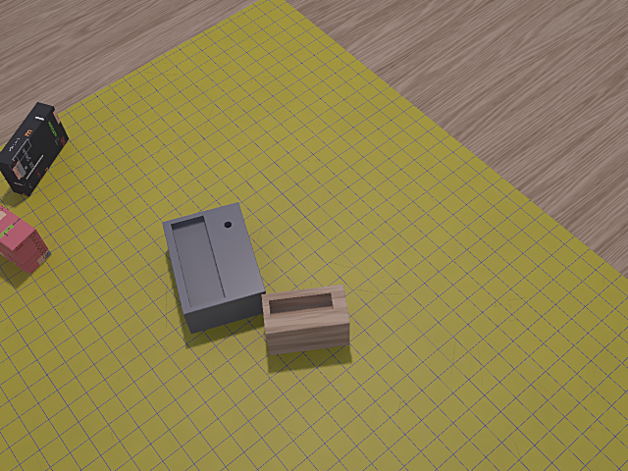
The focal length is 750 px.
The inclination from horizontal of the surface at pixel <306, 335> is 90°.
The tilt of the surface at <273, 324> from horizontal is 0°.
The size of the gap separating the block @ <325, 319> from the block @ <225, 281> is 0.5 centimetres.
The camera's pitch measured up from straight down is 33°.
